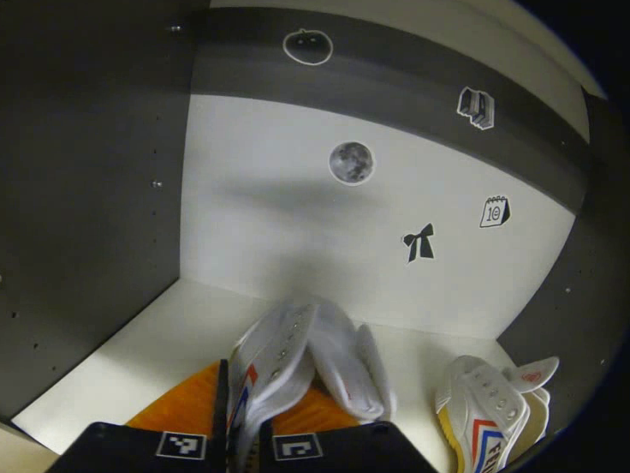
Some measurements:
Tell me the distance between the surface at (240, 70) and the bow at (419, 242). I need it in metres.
0.25 metres.
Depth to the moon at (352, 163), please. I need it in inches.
9 inches.
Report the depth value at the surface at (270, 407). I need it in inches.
3 inches.
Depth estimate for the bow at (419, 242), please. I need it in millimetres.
263 millimetres.
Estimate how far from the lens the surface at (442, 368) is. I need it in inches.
10 inches.
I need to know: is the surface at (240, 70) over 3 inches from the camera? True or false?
True.
